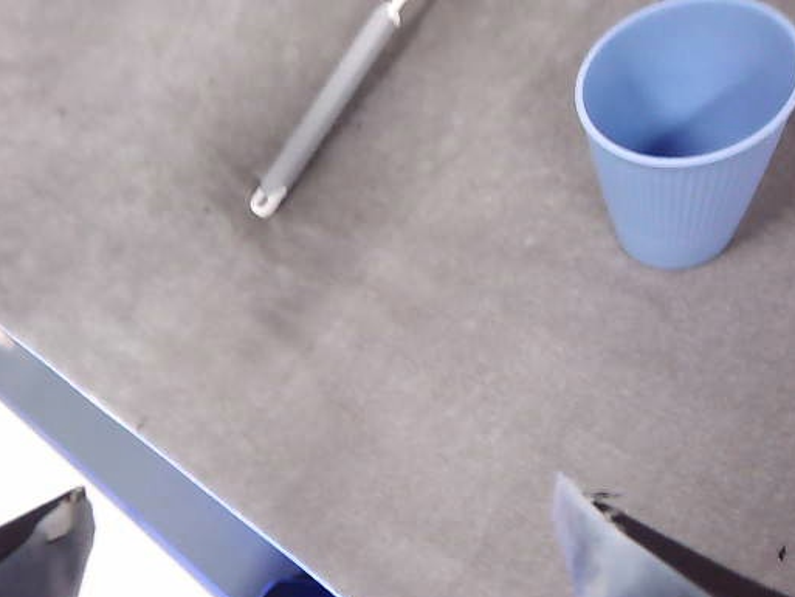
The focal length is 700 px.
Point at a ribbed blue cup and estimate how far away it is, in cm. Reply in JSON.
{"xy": [691, 89], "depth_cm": 30.9}
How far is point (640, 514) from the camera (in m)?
0.319
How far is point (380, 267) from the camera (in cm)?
41.9
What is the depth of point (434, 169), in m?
0.431
